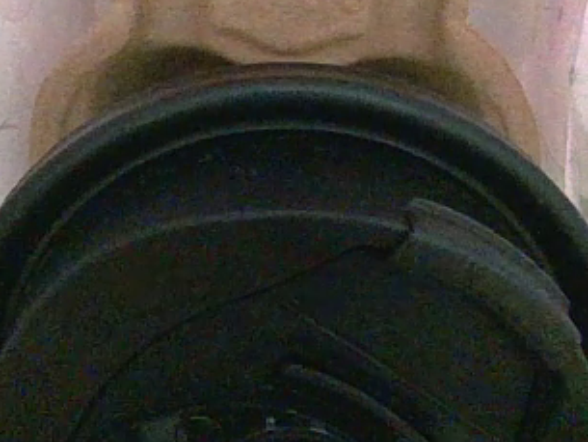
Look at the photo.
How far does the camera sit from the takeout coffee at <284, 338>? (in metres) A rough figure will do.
Somewhere near 0.08 metres.
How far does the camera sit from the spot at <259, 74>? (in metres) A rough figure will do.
Somewhere near 0.09 metres.
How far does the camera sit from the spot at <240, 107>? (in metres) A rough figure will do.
Somewhere near 0.09 metres.
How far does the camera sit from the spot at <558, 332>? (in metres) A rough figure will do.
Somewhere near 0.08 metres.
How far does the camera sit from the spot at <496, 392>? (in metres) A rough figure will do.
Somewhere near 0.08 metres.
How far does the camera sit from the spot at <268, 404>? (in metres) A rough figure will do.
Somewhere near 0.08 metres.
